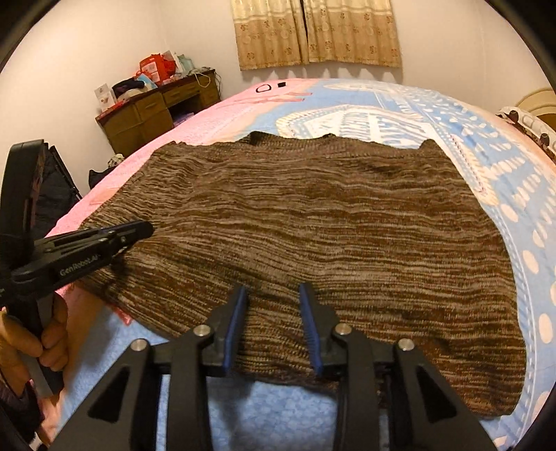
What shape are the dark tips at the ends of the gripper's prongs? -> Small and rounded
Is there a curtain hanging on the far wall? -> Yes, a tan curtain hangs on the far wall.
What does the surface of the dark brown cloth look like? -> It is covered in fine, wavy, crinkled lines.
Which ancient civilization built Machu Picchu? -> The Inca civilization built Machu Picchu.
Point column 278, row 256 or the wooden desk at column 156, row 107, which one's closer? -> Of the wooden desk at column 156, row 107 and point column 278, row 256, the lower depth value goes to point column 278, row 256.
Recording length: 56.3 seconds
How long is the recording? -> The recording is 56.3 seconds long.
